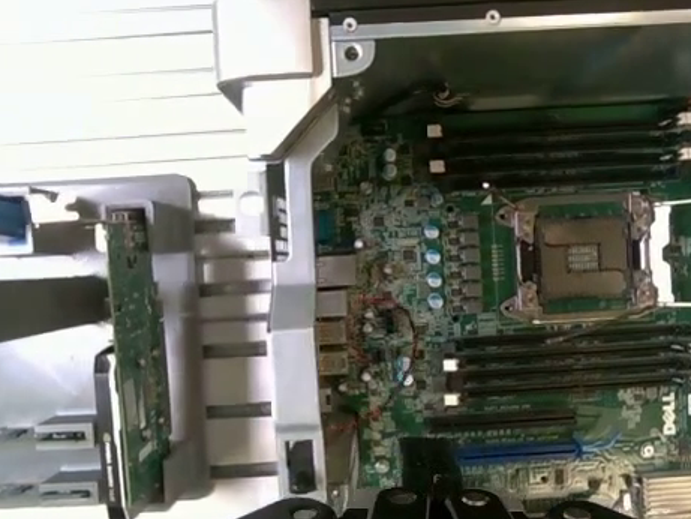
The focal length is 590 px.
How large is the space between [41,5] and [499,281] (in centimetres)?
33.7

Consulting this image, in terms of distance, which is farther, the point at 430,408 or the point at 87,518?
the point at 87,518

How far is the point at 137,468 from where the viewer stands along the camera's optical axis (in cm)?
30.9

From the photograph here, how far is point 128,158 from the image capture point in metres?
0.387

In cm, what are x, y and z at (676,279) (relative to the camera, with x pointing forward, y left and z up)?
(35.0, -20.4, -1.2)

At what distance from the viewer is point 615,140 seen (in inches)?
13.78

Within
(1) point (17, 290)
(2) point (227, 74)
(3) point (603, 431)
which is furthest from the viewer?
(3) point (603, 431)

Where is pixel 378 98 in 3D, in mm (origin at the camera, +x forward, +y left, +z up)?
(309, -17, 83)

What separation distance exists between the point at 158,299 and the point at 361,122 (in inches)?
6.39

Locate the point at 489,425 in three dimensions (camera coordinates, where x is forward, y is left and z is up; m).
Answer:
(0.346, -0.087, -0.100)

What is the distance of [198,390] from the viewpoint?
14.96 inches

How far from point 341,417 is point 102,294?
17.3cm

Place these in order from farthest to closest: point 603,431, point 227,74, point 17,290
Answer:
1. point 603,431
2. point 17,290
3. point 227,74

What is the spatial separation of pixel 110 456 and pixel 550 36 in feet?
0.923

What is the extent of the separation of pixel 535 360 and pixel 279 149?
0.219 meters

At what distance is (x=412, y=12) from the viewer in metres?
0.210

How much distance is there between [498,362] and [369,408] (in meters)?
0.084

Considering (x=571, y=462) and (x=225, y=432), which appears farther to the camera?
(x=225, y=432)

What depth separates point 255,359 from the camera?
380 mm

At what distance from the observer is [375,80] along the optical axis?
0.903ft

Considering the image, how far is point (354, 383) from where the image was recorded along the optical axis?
0.356 m

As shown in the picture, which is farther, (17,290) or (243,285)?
(243,285)

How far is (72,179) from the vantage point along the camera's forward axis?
1.274 feet
